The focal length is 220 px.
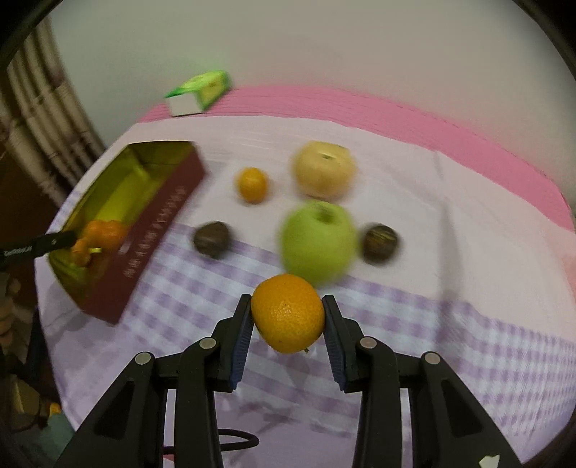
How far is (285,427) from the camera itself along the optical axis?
0.13 meters

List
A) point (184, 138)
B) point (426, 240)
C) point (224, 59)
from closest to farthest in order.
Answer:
point (426, 240) → point (184, 138) → point (224, 59)

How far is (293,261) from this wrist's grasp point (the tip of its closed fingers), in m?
0.04

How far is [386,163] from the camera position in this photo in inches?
10.08

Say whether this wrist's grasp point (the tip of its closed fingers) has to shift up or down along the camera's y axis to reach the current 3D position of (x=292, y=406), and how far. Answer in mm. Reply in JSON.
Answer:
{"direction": "down", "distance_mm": 88}

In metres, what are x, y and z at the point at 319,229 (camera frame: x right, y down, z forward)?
(0.021, -0.010, 0.144)

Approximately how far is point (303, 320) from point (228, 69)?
565 millimetres

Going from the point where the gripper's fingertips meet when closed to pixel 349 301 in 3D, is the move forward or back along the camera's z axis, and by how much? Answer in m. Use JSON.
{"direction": "forward", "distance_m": 0.049}

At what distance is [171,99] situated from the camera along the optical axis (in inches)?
14.19

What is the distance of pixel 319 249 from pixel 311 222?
19 mm

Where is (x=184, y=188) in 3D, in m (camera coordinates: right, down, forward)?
(-0.122, -0.068, 0.239)

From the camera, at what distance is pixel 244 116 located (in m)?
0.35

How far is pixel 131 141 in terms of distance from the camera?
382mm

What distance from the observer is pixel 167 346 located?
0.17 m

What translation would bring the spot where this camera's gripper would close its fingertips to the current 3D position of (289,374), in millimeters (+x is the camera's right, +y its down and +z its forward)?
(2, 64, 23)

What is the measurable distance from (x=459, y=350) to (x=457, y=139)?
367mm

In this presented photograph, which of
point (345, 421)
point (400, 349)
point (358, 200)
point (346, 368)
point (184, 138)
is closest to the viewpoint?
point (346, 368)

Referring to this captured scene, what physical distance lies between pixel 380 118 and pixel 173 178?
1.111 ft

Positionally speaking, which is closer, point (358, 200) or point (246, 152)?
point (358, 200)

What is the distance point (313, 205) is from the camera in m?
0.15

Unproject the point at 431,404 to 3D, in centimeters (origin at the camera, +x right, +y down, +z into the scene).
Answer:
(4.4, 4.9, 4.4)

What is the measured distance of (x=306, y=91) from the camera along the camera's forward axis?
0.38 meters

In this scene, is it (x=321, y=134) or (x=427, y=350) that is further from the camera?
(x=321, y=134)

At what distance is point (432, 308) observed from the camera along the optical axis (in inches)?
6.47

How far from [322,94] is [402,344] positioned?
44.3 cm

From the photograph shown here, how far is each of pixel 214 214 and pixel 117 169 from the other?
0.22 meters

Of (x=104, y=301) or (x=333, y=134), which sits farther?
(x=333, y=134)
